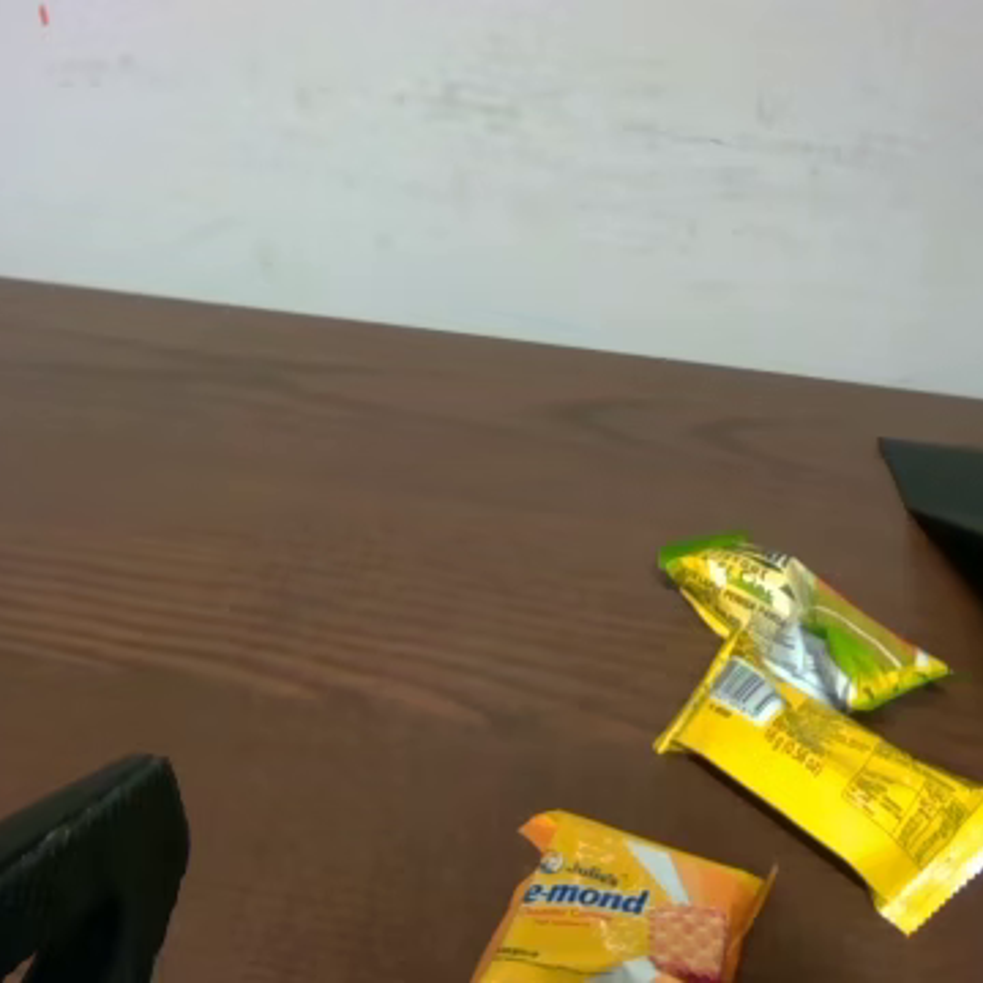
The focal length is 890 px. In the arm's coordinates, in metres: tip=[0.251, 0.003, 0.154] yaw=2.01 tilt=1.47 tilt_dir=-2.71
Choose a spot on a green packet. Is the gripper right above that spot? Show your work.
Green packet: pixel (752, 588)
Going straight down, the gripper lands: below the image
Gap right in the image ≈ 0.084 m
Gap up in the image ≈ 0.229 m
Image right, in the arm's axes = (cos(yaw), sin(yaw)) = (cos(2.01), sin(2.01)) = (-0.425, 0.905)
Image up, in the arm's axes = (-sin(yaw), cos(yaw)) = (-0.905, -0.425)
Move = gap right × image right + gap up × image up = 0.084 × (-0.425, 0.905) + 0.229 × (-0.905, -0.425) = (-0.243, -0.021) m
Target = tip + move = (0.251, 0.003) + (-0.243, -0.021) = (0.008, -0.018) m
Distance to move = √((-0.243)² + (-0.021)²) = 0.244 m
Lined up (within 0.02 m)? 0.244 ≥ 0.02, so no
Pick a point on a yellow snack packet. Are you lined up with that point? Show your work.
Yellow snack packet: pixel (891, 809)
Going straight down, the gripper lands: below the image
Gap right in the image ≈ 0.110 m
Gap up in the image ≈ 0.117 m
Image right, in the arm's axes = (cos(yaw), sin(yaw)) = (cos(2.01), sin(2.01)) = (-0.425, 0.905)
Image up, in the arm's axes = (-sin(yaw), cos(yaw)) = (-0.905, -0.425)
Move = gap right × image right + gap up × image up = 0.110 × (-0.425, 0.905) + 0.117 × (-0.905, -0.425) = (-0.153, 0.050) m
Target = tip + move = (0.251, 0.003) + (-0.153, 0.050) = (0.098, 0.053) m
Distance to move = √((-0.153)² + 0.050²) = 0.161 m
Lined up (within 0.02 m)? 0.161 ≥ 0.02, so no
